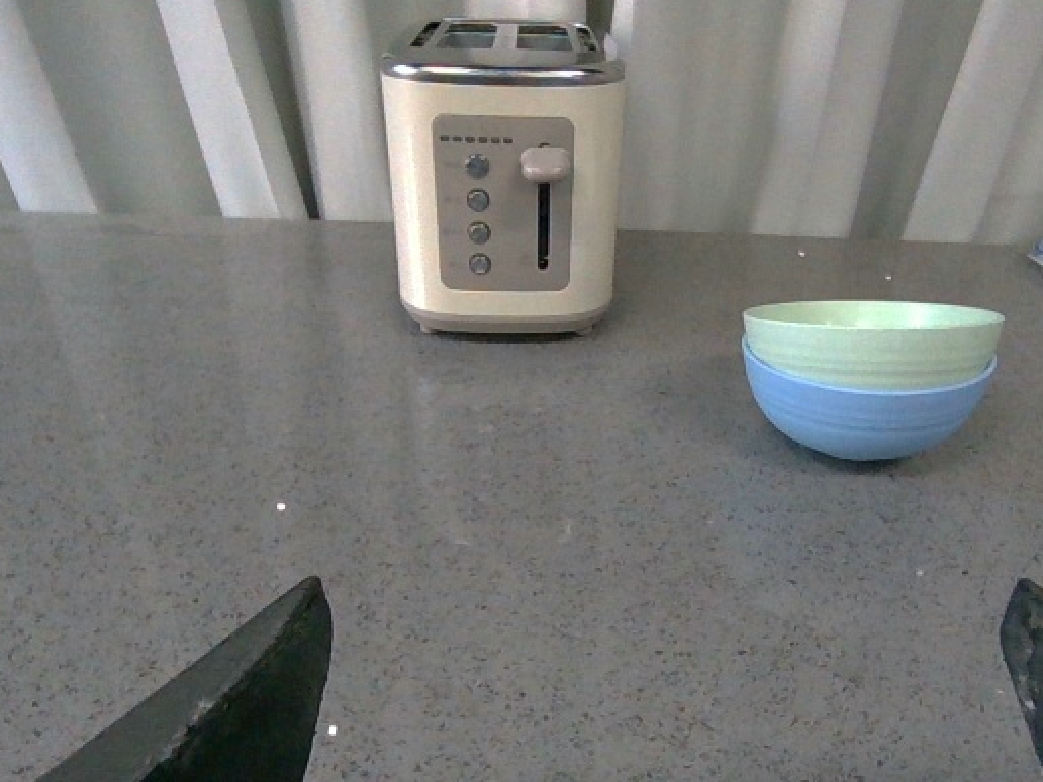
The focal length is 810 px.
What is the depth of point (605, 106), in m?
0.484
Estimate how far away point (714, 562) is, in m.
0.380
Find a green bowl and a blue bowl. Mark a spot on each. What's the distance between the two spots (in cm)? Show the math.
Green bowl: pixel (841, 344), depth ≈ 39.3 cm
Blue bowl: pixel (837, 421), depth ≈ 41.0 cm
Gap across the image ≈ 3.7 cm
Depth gap = 41.0 - 39.3 = 1.7 cm
Total distance = √(gap across the image² + depth gap²) = √(3.7² + 1.7²) = 4.1 cm
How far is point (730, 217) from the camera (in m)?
0.795
